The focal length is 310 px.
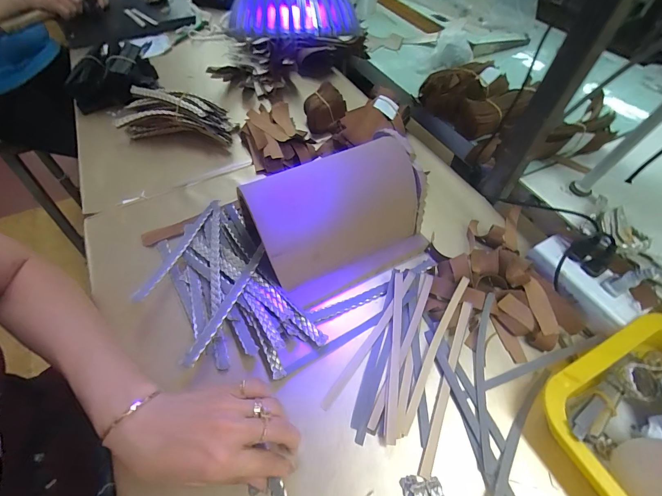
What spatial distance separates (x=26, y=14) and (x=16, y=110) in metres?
0.226

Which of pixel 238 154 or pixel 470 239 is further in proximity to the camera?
pixel 238 154

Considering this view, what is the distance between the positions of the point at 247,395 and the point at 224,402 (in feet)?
0.061

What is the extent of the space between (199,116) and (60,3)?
0.488 meters

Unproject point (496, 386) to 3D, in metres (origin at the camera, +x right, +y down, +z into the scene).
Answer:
(0.169, 0.142, 0.311)

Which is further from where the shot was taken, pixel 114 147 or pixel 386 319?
pixel 114 147

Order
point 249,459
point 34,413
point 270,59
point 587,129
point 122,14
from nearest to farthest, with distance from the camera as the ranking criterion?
point 249,459
point 34,413
point 587,129
point 270,59
point 122,14

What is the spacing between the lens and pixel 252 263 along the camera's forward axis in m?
0.361

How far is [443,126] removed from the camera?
20.12 inches

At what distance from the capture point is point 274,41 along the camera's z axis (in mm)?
563

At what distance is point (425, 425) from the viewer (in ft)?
0.958

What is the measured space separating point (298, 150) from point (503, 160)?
292 mm

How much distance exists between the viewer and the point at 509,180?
1.361ft

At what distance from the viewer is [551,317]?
1.089ft

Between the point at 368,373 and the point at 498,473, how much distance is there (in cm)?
13.9

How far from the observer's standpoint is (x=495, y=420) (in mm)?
294

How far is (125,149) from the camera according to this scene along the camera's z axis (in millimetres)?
545

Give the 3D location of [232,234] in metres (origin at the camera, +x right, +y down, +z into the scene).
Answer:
(-0.124, -0.017, 0.399)

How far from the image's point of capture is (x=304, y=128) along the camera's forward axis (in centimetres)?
55.7

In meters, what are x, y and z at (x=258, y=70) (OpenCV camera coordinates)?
(-0.144, -0.353, 0.626)

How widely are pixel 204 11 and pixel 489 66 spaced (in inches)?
27.27

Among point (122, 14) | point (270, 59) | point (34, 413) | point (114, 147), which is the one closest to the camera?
point (34, 413)

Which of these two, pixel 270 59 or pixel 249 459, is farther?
pixel 270 59
